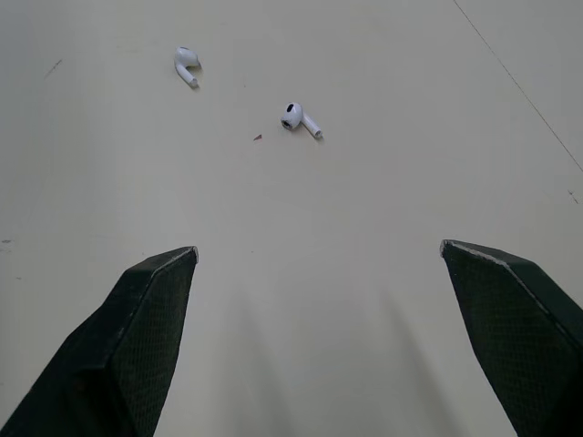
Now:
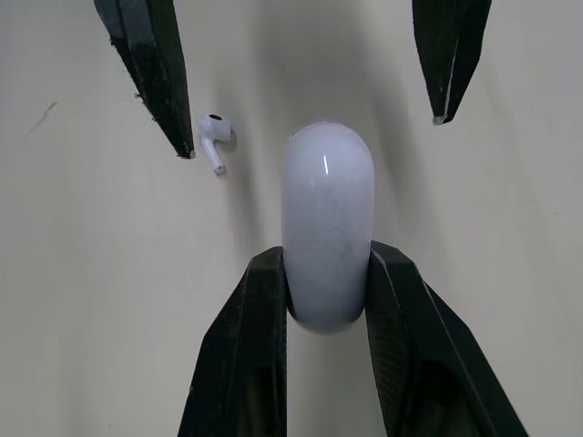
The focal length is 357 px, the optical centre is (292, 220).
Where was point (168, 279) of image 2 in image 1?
[167, 154]
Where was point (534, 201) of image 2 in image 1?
[417, 74]
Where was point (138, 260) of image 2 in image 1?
[141, 146]
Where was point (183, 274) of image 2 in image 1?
[177, 149]
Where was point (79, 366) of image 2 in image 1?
[108, 218]
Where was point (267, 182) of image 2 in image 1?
[227, 87]
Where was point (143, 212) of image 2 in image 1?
[140, 117]
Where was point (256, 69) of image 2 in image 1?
[205, 24]
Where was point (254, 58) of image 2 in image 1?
[202, 19]
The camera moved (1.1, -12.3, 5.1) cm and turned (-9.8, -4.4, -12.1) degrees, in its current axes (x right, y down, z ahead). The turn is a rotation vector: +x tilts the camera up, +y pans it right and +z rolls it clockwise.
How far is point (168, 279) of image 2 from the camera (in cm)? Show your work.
Same point in image 1: (167, 154)
Lens distortion: small
Corrected for the turn = (167, 154) rotated by (9.8, 4.4, 12.1) degrees = (215, 68)
Shift in y = 68 − 279 = -211 px
Pixels from centre = 68 − 220 = -152 px
Depth = (focal length × move down − pixels from centre × move ahead) ÷ shift = (357 × (-12.3) − (-152) × 5.1) ÷ (-211) = (-4391.1 − (-775.2)) ÷ (-211) = -3615.9 ÷ (-211) = 17.1 cm
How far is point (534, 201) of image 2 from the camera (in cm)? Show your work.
Same point in image 1: (417, 74)
Lens distortion: small
Corrected for the turn = (417, 74) rotated by (9.8, 4.4, 12.1) degrees = (500, 28)
Shift in y = 28 − 201 = -173 px
Pixels from centre = 28 − 220 = -192 px
Depth = (focal length × move down − pixels from centre × move ahead) ÷ shift = (357 × (-12.3) − (-192) × 5.1) ÷ (-173) = (-4391.1 − (-979.2)) ÷ (-173) = -3411.9 ÷ (-173) = 19.7 cm
